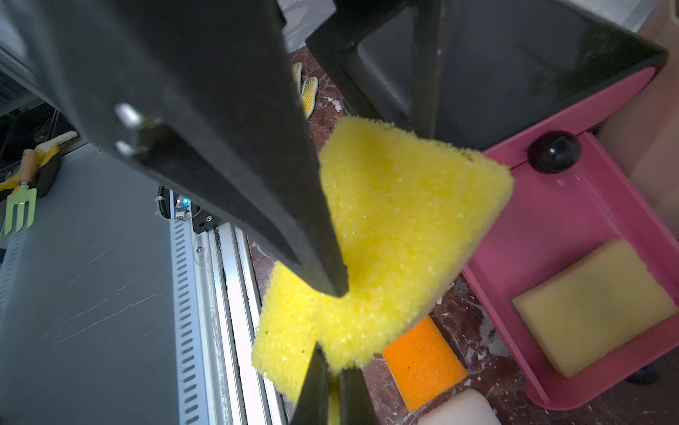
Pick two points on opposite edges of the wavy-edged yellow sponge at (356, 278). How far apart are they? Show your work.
Actual span ≈ 9.8 cm
Endpoints: (289, 397), (434, 141)
Span in pixels = √((434 − 289)² + (397 − 141)²) = 294 px
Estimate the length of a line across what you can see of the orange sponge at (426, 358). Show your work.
Actual span ≈ 6.7 cm
Endpoints: (394, 379), (448, 345)
Span in pixels = √((448 − 394)² + (379 − 345)²) = 64 px
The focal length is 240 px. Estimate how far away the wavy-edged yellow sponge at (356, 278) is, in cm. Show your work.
Distance = focal length × actual span ÷ span in pixels = 240 × 9.8 ÷ 294 = 8.0 cm
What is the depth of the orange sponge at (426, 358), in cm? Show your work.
Distance = focal length × actual span ÷ span in pixels = 240 × 6.7 ÷ 64 = 25.1 cm
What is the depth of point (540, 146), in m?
0.178
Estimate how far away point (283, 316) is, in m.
0.096
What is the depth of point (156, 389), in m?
0.322
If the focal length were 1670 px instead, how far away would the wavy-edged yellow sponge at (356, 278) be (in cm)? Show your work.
Distance = focal length × actual span ÷ span in pixels = 1670 × 9.8 ÷ 294 = 55.7 cm
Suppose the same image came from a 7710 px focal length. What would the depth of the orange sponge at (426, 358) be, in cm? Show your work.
Distance = focal length × actual span ÷ span in pixels = 7710 × 6.7 ÷ 64 = 807.1 cm
